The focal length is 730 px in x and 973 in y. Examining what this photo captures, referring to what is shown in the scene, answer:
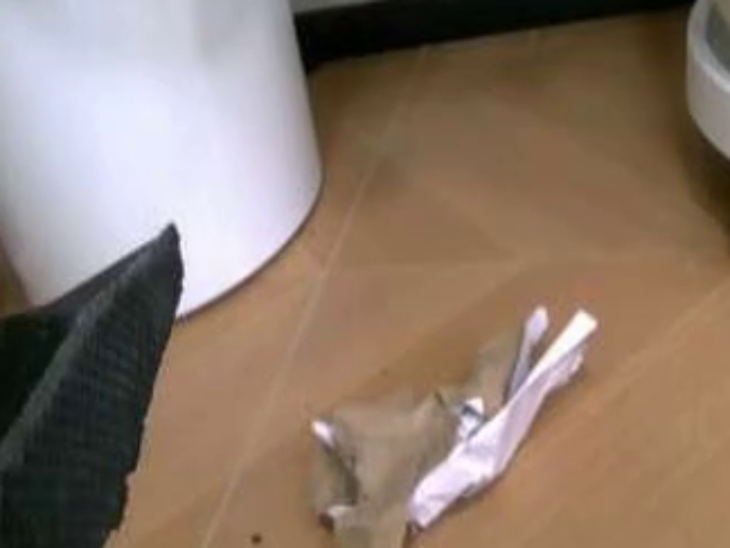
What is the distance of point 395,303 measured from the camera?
67.3 cm

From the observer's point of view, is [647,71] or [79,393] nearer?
[79,393]

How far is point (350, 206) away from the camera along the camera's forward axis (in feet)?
2.680

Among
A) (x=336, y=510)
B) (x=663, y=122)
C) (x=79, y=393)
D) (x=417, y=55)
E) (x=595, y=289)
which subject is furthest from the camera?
(x=417, y=55)

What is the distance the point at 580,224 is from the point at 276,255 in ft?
1.031

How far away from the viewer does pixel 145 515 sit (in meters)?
0.576

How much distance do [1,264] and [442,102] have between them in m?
0.565

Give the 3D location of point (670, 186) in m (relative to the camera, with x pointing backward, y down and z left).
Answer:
(-0.683, -0.064, -0.294)

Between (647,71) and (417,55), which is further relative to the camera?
(417,55)

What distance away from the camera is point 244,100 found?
2.338 feet

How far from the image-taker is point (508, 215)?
0.720 m

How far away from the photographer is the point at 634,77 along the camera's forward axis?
2.784 feet

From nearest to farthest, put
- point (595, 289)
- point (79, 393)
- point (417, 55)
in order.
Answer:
point (79, 393) → point (595, 289) → point (417, 55)

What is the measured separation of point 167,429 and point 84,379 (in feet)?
1.872

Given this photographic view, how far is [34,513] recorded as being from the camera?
82mm

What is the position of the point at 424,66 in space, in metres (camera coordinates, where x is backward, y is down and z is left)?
(-1.032, -0.222, -0.085)

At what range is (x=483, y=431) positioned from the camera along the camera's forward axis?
470 mm

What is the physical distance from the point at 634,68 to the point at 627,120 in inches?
4.22

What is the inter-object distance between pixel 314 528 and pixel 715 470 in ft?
0.898

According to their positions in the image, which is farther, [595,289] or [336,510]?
[595,289]

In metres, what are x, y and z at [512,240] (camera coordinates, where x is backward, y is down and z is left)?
(-0.691, -0.025, -0.141)

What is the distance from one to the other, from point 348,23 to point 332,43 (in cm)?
3.6

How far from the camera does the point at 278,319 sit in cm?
70.4
